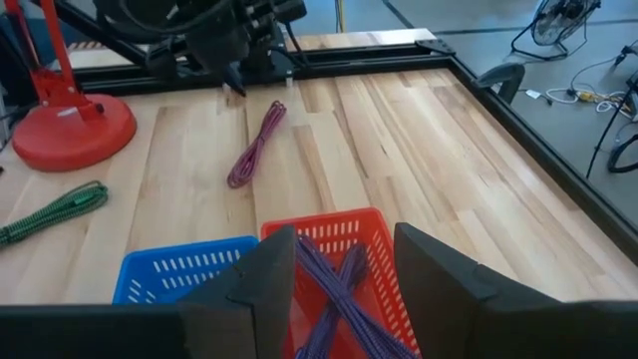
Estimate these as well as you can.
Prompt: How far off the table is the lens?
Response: 30.3 centimetres

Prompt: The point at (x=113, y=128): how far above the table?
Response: 2.3 centimetres

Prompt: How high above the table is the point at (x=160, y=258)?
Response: 5.1 centimetres

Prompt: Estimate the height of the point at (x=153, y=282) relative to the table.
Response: 2.5 centimetres

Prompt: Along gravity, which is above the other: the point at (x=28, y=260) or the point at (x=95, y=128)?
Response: the point at (x=95, y=128)

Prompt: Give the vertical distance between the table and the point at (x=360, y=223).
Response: 4.4 centimetres

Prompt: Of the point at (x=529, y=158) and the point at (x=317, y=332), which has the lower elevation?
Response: the point at (x=529, y=158)

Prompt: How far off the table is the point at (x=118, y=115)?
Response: 2.4 centimetres

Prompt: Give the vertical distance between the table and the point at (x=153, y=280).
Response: 2.7 centimetres

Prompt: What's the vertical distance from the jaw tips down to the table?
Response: 21.0 centimetres

